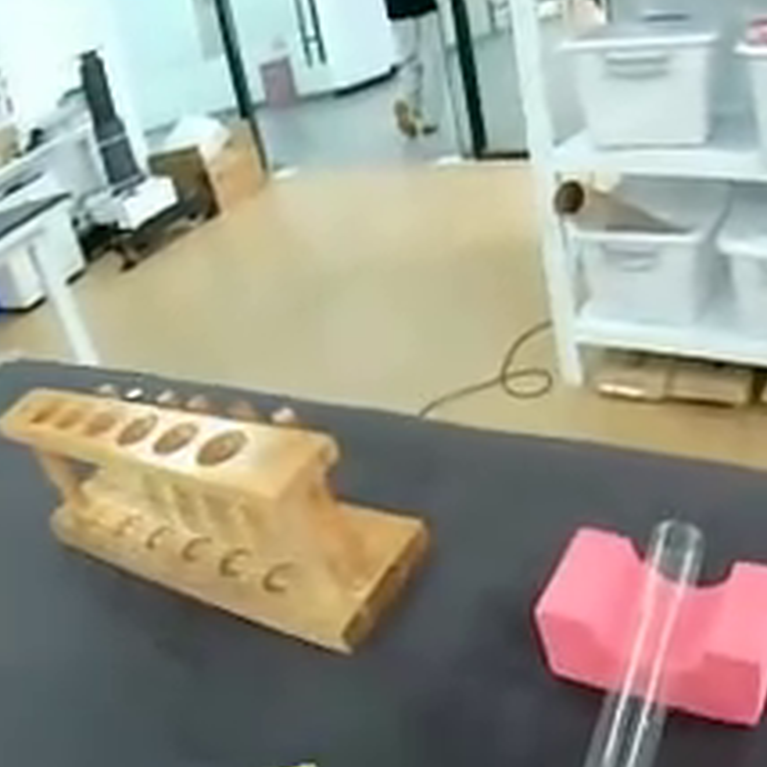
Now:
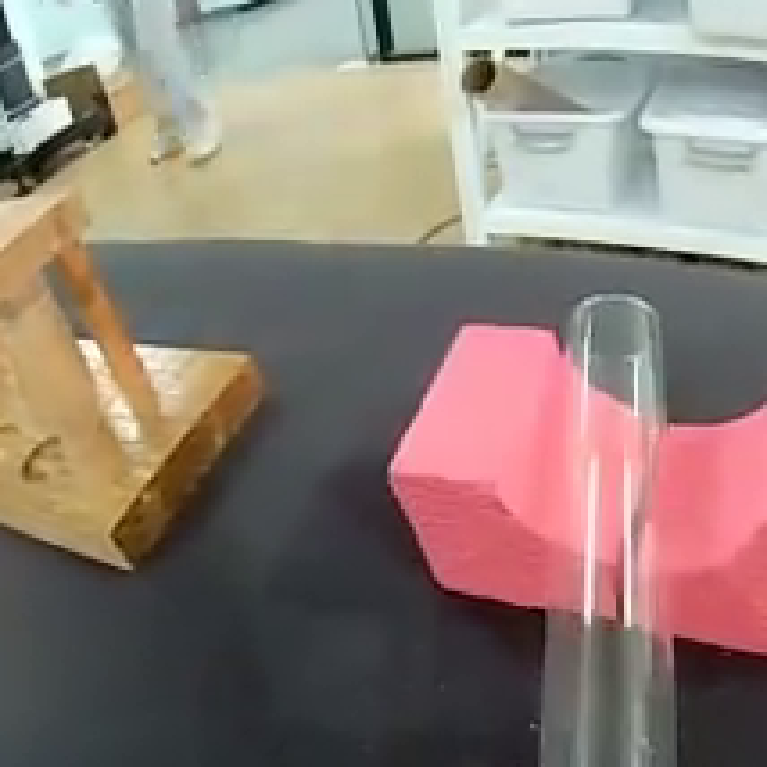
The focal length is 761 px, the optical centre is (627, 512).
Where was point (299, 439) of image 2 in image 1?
[457, 577]
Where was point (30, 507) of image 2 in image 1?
[273, 609]
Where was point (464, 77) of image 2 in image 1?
[555, 198]
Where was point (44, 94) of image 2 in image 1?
[149, 172]
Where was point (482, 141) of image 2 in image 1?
[572, 257]
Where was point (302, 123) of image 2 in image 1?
[402, 218]
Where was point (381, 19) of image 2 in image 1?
[474, 115]
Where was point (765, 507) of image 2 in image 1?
[707, 643]
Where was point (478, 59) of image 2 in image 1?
[569, 186]
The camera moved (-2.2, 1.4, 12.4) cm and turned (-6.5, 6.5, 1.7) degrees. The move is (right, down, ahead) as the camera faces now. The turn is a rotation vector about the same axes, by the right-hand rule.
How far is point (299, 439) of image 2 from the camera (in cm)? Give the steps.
Match in image 1: (457, 577)
Lens distortion: too large to triangulate
Estimated depth ≈ 18.7 cm
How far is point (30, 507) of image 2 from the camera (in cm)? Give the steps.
Match in image 1: (273, 609)
Lens distortion: too large to triangulate
Estimated depth ≈ 15.7 cm
